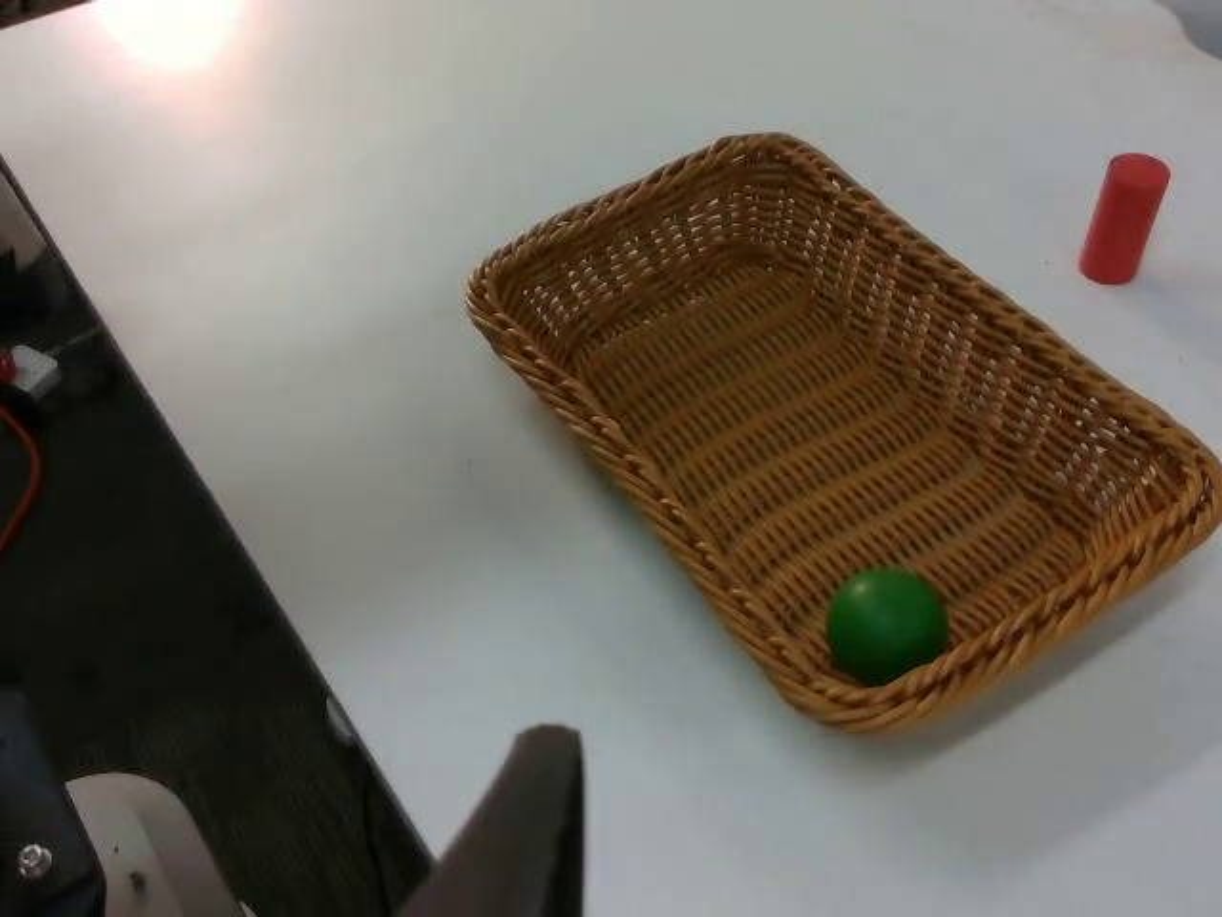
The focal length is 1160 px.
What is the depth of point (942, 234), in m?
0.639
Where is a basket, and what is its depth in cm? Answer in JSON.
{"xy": [816, 402], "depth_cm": 54.0}
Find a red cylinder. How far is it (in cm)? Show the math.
Pixel: (1135, 182)
Endpoints: (1102, 281), (1144, 154)
Span in pixels = √((1144 − 1102)² + (281 − 154)²) = 134 px
Physical span ≈ 6.4 cm
Depth = focal length × physical span / span in pixels = 1160 × 6.4 / 134 = 55.4 cm
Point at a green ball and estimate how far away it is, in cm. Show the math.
Pixel: (888, 629)
Endpoints: (831, 649), (937, 596)
Span in pixels = √((937 − 831)² + (649 − 596)²) = 119 px
Physical span ≈ 4.3 cm
Depth = focal length × physical span / span in pixels = 1160 × 4.3 / 119 = 41.9 cm
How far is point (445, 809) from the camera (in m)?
0.419
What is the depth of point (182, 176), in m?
0.694
